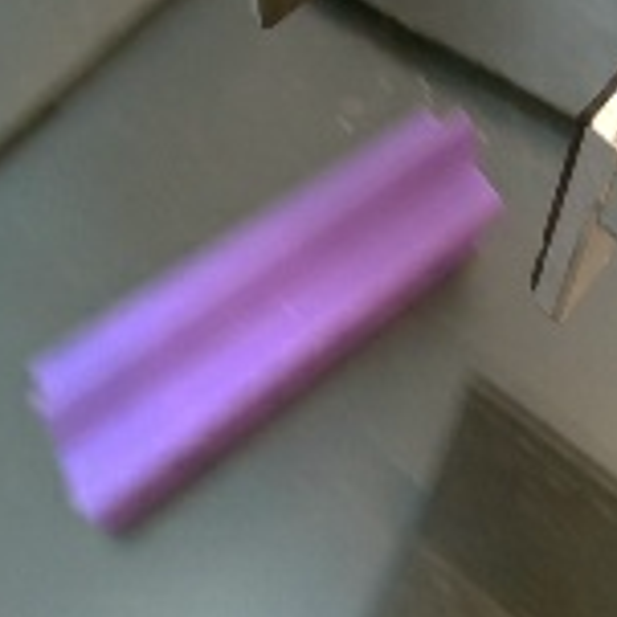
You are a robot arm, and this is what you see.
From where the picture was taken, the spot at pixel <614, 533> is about 161 millimeters away.
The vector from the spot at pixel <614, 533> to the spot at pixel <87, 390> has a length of 147 millimeters.
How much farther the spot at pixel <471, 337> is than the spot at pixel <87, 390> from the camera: 34 millimeters.
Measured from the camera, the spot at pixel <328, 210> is 213 millimeters away.
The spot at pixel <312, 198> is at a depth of 217 millimeters.
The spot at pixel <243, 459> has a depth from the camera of 212 millimeters.
